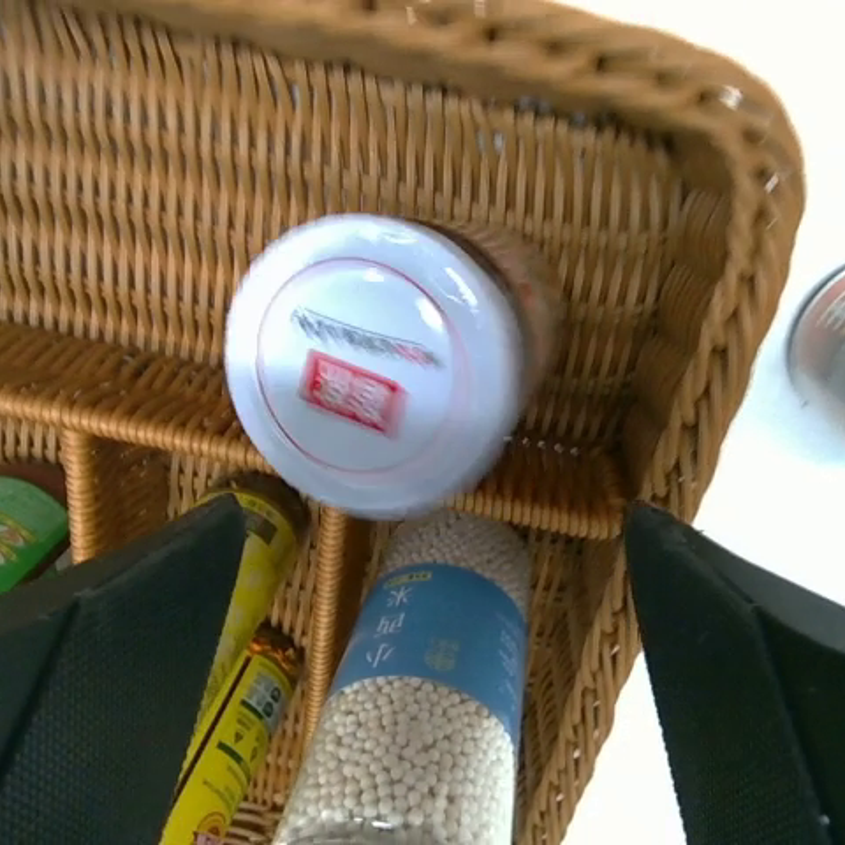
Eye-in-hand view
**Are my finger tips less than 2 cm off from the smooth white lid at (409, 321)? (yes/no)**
No.

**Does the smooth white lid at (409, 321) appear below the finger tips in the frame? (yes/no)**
No.

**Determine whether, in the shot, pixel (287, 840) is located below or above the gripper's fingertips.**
Below.

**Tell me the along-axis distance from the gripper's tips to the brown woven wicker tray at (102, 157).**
12.6 cm.

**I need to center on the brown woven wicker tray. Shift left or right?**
Left.

